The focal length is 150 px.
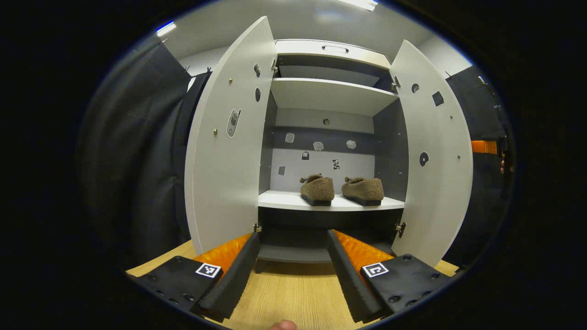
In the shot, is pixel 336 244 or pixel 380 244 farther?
pixel 380 244

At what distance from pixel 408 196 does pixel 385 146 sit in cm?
29.1

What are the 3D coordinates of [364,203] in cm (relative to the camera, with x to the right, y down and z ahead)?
(22.0, 12.5, 40.0)

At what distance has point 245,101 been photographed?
257 mm

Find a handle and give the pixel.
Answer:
(335, 48)

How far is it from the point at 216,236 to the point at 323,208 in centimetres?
32.5

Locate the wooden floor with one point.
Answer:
[294, 293]

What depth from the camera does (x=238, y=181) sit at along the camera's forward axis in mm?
281

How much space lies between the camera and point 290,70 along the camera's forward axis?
0.564 meters

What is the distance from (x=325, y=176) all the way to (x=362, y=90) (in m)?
0.477

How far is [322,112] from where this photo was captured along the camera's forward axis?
688 mm

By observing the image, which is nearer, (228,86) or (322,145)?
(228,86)

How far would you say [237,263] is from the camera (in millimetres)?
81

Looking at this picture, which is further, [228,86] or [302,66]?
[302,66]

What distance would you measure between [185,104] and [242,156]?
1.038m

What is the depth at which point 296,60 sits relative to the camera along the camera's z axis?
0.482 meters

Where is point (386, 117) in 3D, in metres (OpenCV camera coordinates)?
(0.430, -0.264, 0.538)

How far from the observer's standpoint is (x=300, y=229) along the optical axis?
2.263 ft

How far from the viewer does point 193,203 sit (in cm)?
14.4
